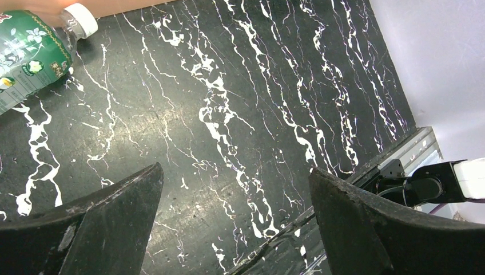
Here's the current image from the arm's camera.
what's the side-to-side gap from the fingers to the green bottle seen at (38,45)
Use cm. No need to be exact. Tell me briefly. Just about 17 centimeters to the left.
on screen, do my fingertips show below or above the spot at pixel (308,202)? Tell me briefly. In the shot, the fingertips are above the spot at pixel (308,202).
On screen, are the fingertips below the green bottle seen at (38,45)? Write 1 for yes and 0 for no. 1.
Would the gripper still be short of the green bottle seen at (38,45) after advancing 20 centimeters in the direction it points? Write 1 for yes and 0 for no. 0
